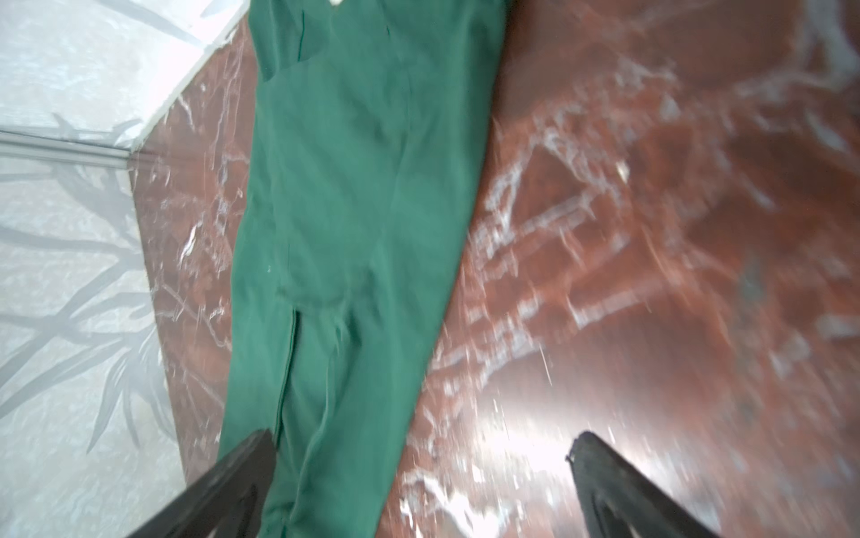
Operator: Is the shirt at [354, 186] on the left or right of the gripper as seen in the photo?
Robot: Left.
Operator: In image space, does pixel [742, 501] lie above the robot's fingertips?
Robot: No.
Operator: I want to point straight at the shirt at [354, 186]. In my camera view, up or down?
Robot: Up.
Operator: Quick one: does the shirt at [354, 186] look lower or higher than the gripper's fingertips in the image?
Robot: Higher.
